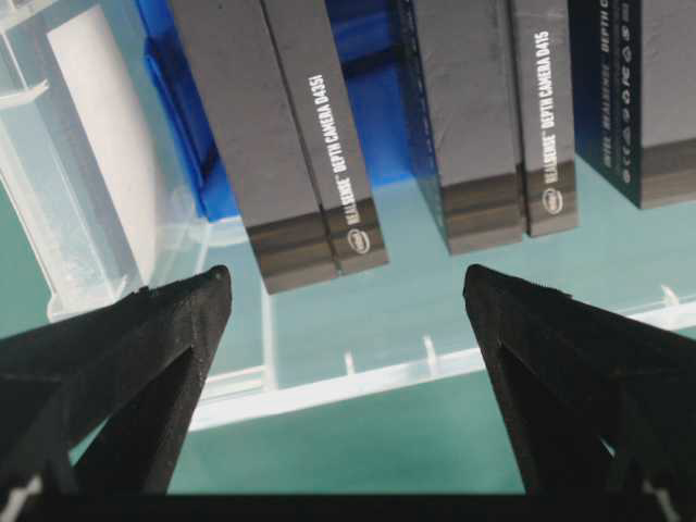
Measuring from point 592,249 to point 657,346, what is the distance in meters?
0.199

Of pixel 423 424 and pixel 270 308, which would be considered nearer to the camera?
pixel 270 308

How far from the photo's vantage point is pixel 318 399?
0.832ft

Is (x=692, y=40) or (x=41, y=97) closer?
(x=41, y=97)

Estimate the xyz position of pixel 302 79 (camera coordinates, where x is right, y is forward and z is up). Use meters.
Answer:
(-0.012, 0.248, 0.063)

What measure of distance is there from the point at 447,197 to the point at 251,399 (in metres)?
0.110

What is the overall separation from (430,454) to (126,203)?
312 mm

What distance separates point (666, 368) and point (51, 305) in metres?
0.197

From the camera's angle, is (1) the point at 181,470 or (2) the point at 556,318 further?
(1) the point at 181,470

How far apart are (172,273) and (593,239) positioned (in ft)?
0.594

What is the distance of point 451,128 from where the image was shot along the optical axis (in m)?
0.263

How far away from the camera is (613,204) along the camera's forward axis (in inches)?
12.53

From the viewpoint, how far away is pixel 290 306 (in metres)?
0.293

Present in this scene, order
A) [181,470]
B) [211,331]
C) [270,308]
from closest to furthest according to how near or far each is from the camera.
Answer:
[211,331] < [270,308] < [181,470]

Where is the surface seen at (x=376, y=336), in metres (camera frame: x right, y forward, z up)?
(0.016, 0.266, -0.031)

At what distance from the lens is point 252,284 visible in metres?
0.316

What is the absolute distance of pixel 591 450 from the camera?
0.125 metres

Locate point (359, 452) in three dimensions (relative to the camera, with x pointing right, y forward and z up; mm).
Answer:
(16, 478, -136)

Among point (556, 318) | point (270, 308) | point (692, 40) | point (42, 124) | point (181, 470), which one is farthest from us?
point (181, 470)

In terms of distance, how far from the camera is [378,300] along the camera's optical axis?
28.4cm

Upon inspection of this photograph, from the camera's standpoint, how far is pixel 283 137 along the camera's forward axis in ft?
0.845

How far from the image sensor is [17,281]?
39.6 centimetres

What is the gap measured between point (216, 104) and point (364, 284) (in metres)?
0.098
